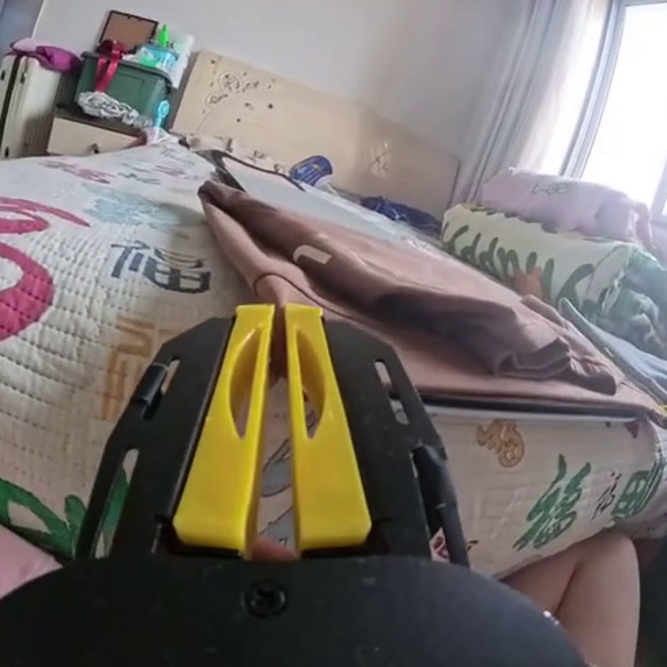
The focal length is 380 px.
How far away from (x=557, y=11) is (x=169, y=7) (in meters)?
3.430

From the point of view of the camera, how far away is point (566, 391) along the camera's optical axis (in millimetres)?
402

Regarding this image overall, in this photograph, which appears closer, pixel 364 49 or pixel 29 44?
pixel 29 44

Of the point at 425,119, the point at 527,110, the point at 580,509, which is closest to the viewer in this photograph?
the point at 580,509

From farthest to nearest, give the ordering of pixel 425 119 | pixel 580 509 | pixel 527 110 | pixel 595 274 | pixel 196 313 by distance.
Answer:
pixel 425 119
pixel 527 110
pixel 595 274
pixel 580 509
pixel 196 313

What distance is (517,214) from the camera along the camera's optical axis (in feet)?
6.913

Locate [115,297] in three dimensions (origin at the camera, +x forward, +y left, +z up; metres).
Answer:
(0.291, 0.187, 0.029)

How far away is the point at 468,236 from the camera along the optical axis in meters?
2.248

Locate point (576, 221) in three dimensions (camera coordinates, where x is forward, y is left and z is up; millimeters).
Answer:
(1734, -1287, 549)

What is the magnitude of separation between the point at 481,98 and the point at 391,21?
117.9 centimetres

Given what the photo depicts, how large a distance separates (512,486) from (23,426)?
48.7 centimetres

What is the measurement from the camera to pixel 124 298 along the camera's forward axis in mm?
296

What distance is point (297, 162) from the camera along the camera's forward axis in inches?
127.60

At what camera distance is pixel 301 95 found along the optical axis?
300.9 centimetres

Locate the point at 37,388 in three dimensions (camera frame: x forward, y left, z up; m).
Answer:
(0.225, 0.215, -0.046)

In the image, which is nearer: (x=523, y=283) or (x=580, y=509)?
(x=580, y=509)

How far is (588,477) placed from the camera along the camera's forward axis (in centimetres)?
48.5

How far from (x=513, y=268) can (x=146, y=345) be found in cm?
197.9

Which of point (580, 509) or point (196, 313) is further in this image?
point (580, 509)

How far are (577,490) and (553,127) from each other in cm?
321.1

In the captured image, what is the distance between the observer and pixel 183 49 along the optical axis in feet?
8.119

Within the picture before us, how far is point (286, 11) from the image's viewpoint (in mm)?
2631

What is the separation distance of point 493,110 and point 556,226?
187.8 cm
